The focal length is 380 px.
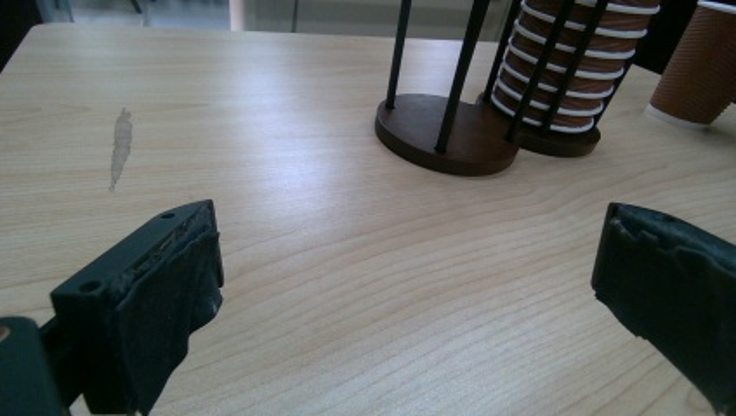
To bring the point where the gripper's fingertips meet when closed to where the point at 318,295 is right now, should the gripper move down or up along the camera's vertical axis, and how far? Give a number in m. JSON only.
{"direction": "down", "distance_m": 0.034}

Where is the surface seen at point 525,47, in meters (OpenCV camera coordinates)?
(0.116, -0.119, 0.278)

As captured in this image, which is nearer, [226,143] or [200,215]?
[200,215]

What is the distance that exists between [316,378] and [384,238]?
79mm

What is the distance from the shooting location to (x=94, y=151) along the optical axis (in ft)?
0.686

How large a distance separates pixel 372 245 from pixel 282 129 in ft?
0.405

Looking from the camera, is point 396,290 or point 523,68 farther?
point 523,68

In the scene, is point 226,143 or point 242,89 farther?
point 242,89

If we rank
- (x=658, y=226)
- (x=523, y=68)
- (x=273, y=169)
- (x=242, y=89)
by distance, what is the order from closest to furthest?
(x=658, y=226)
(x=273, y=169)
(x=523, y=68)
(x=242, y=89)

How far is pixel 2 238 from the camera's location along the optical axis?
154 millimetres

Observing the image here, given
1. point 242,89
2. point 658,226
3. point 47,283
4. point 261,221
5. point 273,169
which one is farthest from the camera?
point 242,89

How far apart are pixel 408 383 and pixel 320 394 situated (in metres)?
0.031

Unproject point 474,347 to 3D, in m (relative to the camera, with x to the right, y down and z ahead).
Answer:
(0.042, 0.055, 0.147)

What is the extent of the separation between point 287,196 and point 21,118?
0.171m

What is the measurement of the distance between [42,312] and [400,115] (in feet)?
0.753

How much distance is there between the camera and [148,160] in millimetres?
210

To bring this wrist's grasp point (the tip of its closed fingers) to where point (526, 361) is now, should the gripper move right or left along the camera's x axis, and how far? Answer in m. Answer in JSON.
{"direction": "right", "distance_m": 0.052}

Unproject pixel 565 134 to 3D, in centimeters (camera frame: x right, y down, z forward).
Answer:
(15.6, -5.9, 29.6)

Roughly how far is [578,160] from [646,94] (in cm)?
30.1

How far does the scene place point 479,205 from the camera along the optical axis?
8.88 inches

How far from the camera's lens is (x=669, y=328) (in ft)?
0.240

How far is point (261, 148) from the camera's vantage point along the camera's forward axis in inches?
9.37

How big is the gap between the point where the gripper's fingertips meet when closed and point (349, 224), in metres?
0.085

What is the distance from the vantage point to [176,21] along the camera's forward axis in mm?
2500

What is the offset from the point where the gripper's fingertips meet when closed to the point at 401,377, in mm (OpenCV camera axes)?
(2, 58, 22)

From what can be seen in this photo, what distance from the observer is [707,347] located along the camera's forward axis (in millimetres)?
67

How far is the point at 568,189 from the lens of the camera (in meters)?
0.257
